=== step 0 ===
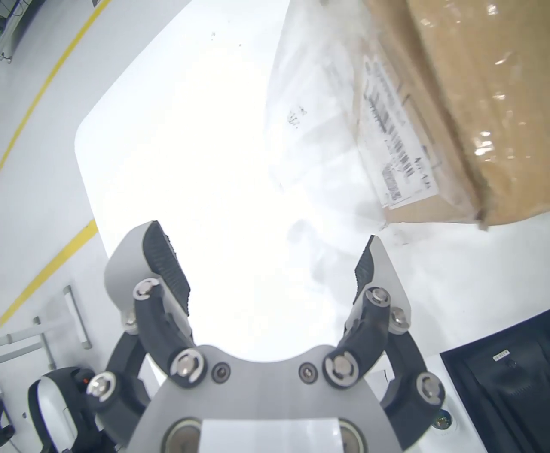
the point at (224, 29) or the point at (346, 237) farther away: The point at (224, 29).
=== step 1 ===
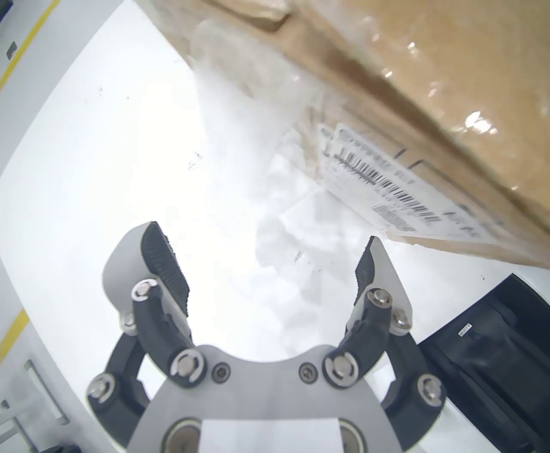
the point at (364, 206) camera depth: 17 centimeters.
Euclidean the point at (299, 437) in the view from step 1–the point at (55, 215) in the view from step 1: 43 centimeters.
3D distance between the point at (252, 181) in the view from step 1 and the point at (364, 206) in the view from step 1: 12 centimeters.
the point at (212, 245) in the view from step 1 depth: 25 centimeters.
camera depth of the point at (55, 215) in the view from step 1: 30 centimeters.
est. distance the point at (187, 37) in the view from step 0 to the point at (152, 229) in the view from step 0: 37 centimeters.
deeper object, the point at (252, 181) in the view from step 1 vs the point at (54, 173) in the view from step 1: The point at (54, 173) in the view from step 1.
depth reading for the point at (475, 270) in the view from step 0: 19 centimeters.
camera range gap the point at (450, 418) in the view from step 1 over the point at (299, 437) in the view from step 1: 37 centimeters.
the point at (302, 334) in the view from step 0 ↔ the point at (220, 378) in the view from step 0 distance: 23 centimeters.
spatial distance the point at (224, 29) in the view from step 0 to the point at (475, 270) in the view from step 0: 44 centimeters.
